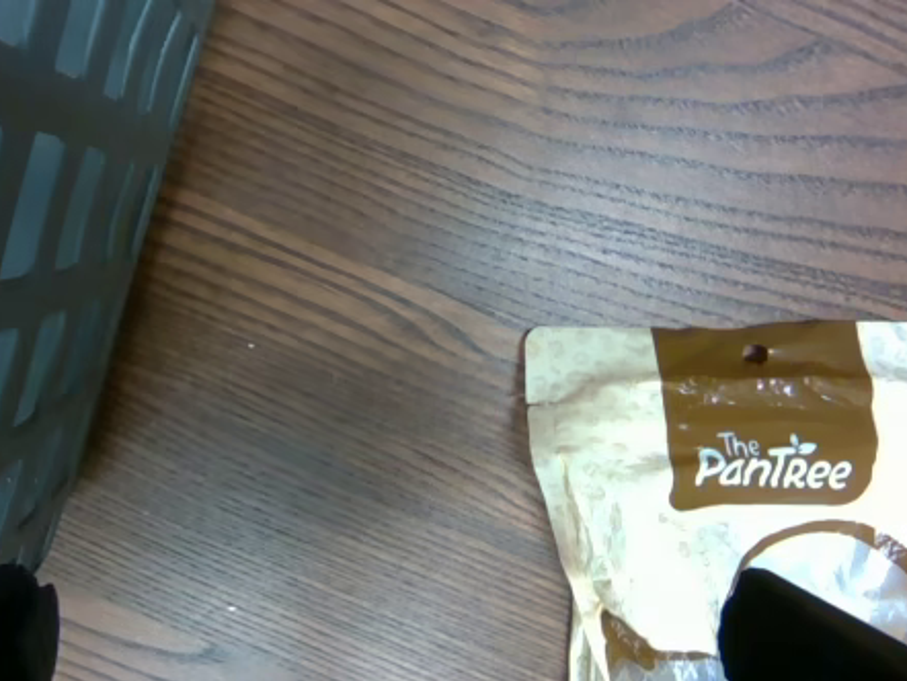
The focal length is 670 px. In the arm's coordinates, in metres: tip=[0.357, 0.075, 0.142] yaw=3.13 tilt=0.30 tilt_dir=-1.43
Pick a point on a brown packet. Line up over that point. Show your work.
Brown packet: pixel (776, 448)
Where the gripper would land: (383, 396)
Offset right in the picture ~ 0.129 m
Offset up in the picture ~ -0.010 m
Picture right, in the arm's axes = (cos(yaw), sin(yaw)) = (cos(3.13), sin(3.13)) = (-1.000, 0.012)
Picture up, in the arm's axes = (-sin(yaw), cos(yaw)) = (-0.012, -1.000)
Move = offset right * picture right + offset up * picture up = 0.129 * (-1.000, 0.012) + (-0.010) * (-0.012, -1.000) = (-0.129, 0.012) m
Target = tip + move = (0.357, 0.075) + (-0.129, 0.012) = (0.228, 0.087) m
Distance to move = sqrt((-0.129)**2 + 0.012**2) = 0.130 m
Lined up before moving (within 0.02 m)? 0.130 >= 0.02, so no
